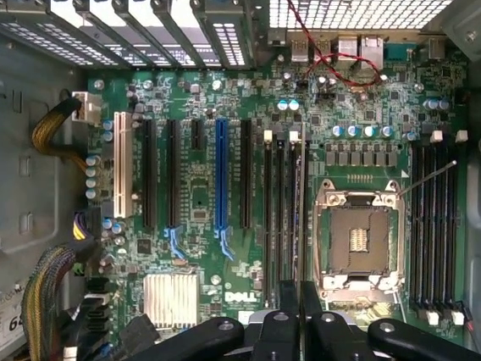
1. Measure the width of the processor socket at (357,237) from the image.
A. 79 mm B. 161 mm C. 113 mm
A
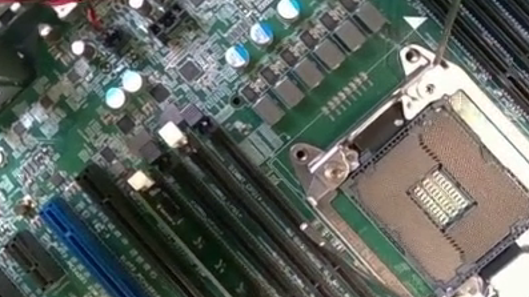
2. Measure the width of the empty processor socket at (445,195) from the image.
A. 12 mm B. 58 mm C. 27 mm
B
